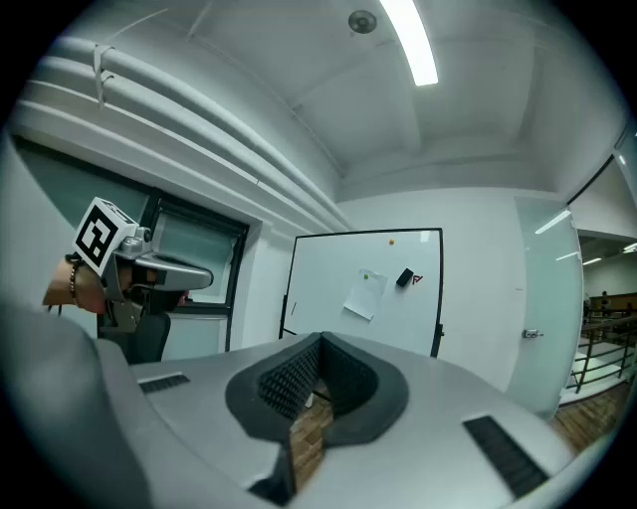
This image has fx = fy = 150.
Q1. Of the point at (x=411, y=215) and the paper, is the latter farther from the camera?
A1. no

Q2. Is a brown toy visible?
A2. no

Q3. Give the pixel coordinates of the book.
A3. I can't answer that: there isn't a book in the photo.

